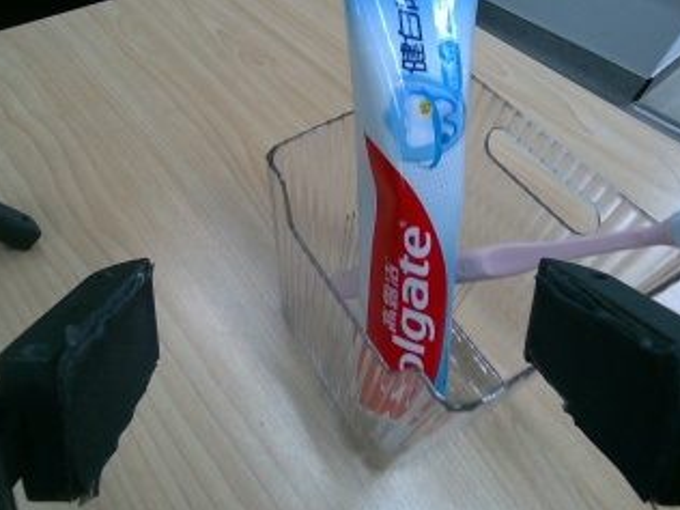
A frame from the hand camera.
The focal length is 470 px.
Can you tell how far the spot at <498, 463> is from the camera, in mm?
The depth is 216 millimeters.
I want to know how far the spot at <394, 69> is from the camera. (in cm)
Approximately 15.4 centimeters.
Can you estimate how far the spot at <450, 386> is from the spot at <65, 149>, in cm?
Estimated: 28.6 centimeters.
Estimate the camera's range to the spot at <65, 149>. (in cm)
Roughly 30.5 centimeters from the viewpoint.
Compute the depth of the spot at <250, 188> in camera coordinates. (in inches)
Roughly 11.8 inches from the viewpoint.
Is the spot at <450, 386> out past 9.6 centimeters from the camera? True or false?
true
